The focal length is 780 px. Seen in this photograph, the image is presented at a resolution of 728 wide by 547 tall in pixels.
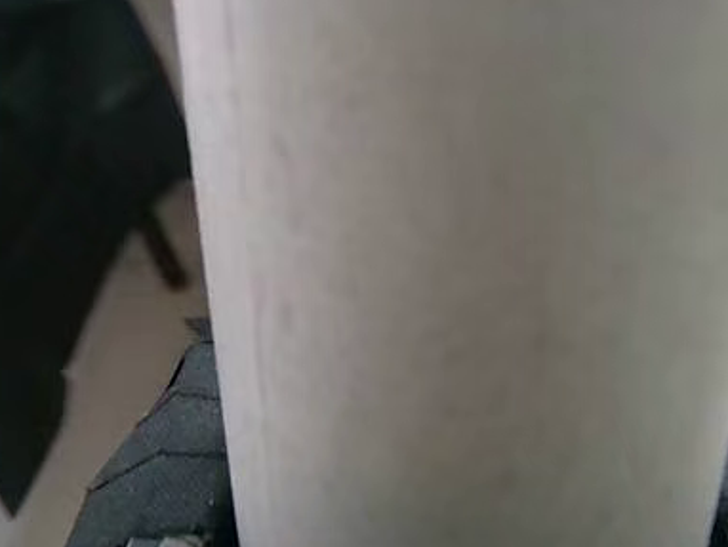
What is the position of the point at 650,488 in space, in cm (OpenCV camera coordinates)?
(2.1, 1.6, 5.7)

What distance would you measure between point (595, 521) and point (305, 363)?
0.02 meters

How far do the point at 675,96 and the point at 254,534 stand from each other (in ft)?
0.15

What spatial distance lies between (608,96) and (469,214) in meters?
0.01

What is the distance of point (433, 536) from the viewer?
56 millimetres

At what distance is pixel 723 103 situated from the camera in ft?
0.16

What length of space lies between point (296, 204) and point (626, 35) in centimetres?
2.4

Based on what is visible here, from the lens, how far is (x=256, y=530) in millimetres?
61

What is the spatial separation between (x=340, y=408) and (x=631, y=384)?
2.1 centimetres

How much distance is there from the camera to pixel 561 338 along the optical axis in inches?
2.15

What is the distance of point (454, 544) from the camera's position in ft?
0.18

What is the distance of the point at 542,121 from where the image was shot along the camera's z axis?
0.05 m

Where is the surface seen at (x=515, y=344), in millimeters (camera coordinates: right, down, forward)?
(11, 5, 55)

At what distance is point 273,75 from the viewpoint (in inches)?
2.04

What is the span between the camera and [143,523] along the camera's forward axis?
62mm

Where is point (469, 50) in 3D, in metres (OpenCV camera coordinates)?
(0.007, -0.014, 0.048)

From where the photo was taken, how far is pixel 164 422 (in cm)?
7.4
